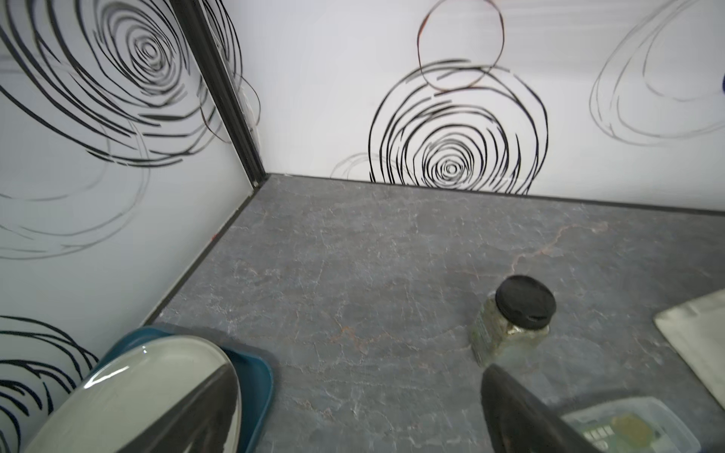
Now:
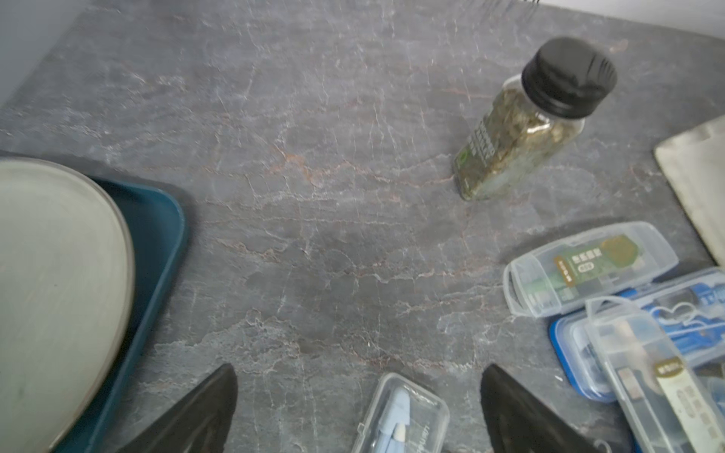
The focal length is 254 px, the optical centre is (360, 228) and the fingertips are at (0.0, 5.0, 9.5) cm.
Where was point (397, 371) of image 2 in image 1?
out of view
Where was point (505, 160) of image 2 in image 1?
[500, 347]
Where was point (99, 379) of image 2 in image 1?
out of view
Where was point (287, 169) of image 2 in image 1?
[342, 338]
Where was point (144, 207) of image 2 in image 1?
[247, 368]
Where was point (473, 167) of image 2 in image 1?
[481, 344]
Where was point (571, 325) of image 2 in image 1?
out of view
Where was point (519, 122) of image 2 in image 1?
[501, 324]
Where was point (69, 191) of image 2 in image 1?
[207, 358]
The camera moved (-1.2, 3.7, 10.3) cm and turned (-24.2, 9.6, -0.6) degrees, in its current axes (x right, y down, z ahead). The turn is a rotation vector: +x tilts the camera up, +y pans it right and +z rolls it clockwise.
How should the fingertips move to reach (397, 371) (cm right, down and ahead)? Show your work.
Same point in image 1: out of view, so can't triangulate
Estimated depth ≈ 17.4 cm
Right of the camera ≈ 2.6 cm
Down from the camera ≈ 9.2 cm
Offset = (right, down, depth) - fingertips = (2.6, 9.2, 17.4) - (0.0, 5.0, 9.5) = (2.6, 4.2, 7.9) cm
Is that point where the fingertips would close? no
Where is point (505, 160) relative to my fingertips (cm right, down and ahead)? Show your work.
Same point in image 1: (500, 347)
Lens distortion: small, but non-square pixels can throw off triangulation
Estimated depth ≈ 16.8 cm
Right of the camera ≈ 9.6 cm
Down from the camera ≈ -4.3 cm
Offset = (right, down, depth) - fingertips = (9.6, -4.3, 16.8) - (0.0, 5.0, 9.5) = (9.6, -9.3, 7.3) cm
Is that point where the fingertips would close? no
